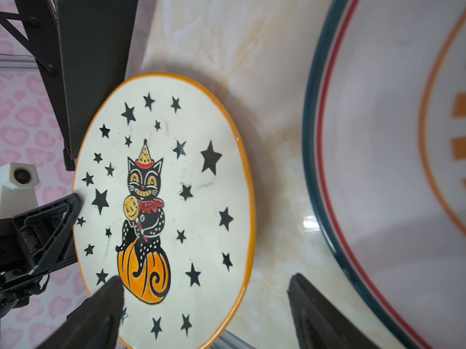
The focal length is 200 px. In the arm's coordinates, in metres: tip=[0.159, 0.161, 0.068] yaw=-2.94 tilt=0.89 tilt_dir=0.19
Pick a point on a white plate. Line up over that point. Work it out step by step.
White plate: pixel (164, 228)
Where the gripper would land: (245, 251)
Offset right in the picture ≈ -0.076 m
Offset up in the picture ≈ -0.026 m, ignoring height (the point only appears above the landing spot because of the viewpoint)
Picture right, in the arm's axes = (cos(yaw), sin(yaw)) = (cos(-2.94), sin(-2.94)) = (-0.980, -0.200)
Picture up, in the arm's axes = (-sin(yaw), cos(yaw)) = (0.200, -0.980)
Move = offset right * picture right + offset up * picture up = -0.076 * (-0.980, -0.200) + (-0.026) * (0.200, -0.980) = (0.069, 0.041) m
Target = tip + move = (0.159, 0.161) + (0.069, 0.041) = (0.228, 0.202) m
Distance to move = sqrt(0.069^2 + 0.041^2) = 0.080 m
Already lined up (within 0.02 m)? 0.080 >= 0.02, so no
